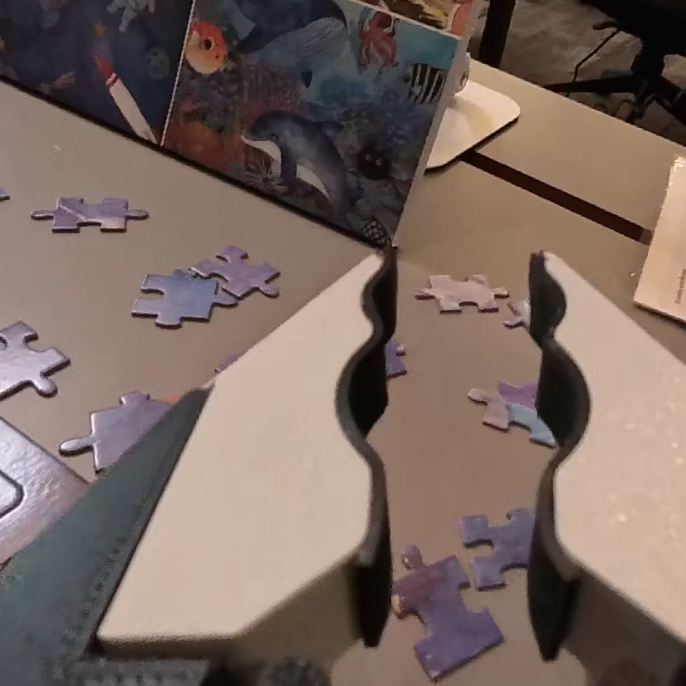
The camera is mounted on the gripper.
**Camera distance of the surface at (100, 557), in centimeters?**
It's roughly 7.8 cm from the lens.

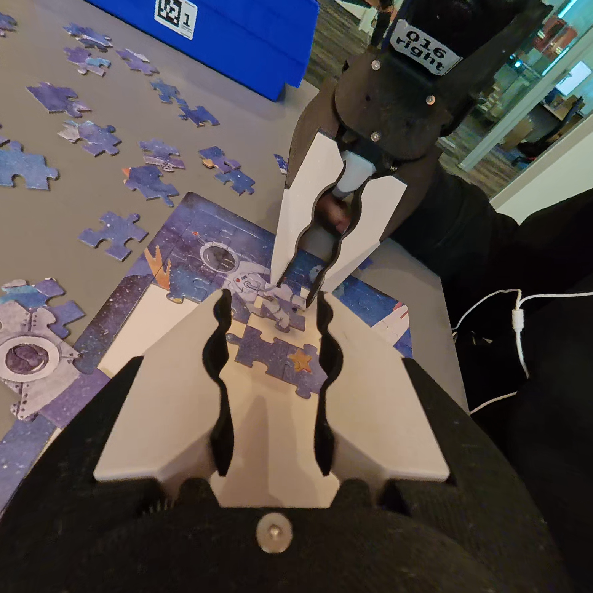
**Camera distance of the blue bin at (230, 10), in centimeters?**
It's roughly 34.8 cm from the lens.

